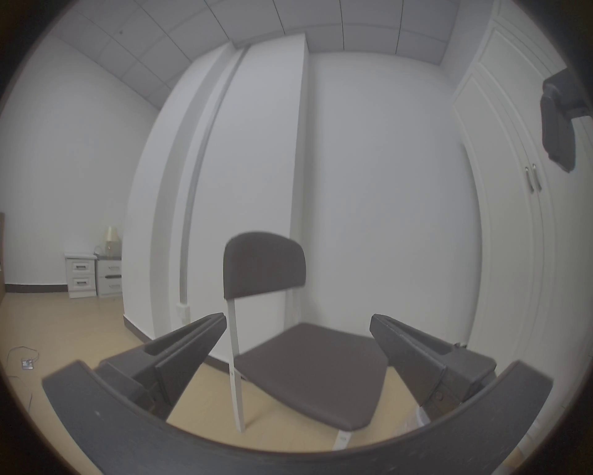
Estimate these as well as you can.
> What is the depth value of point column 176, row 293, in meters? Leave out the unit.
0.803
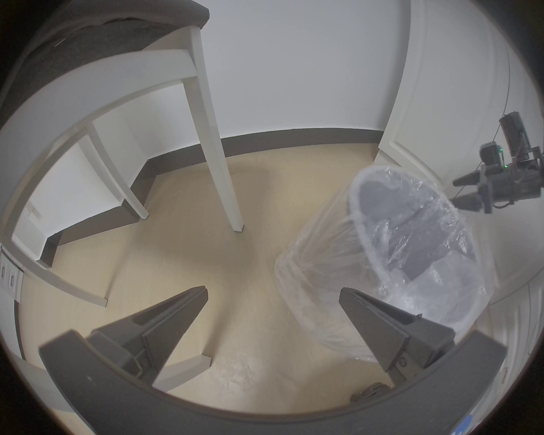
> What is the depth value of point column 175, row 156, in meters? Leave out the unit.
0.556
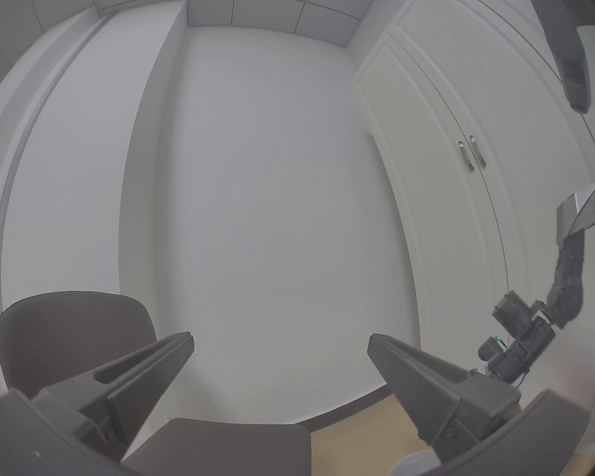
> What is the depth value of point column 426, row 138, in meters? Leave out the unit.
0.635
